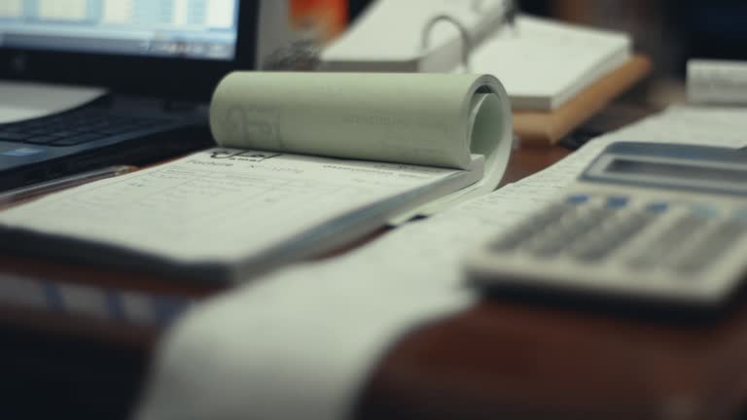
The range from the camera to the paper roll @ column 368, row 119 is 565 millimetres.
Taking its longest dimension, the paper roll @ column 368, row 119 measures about 145 millimetres.
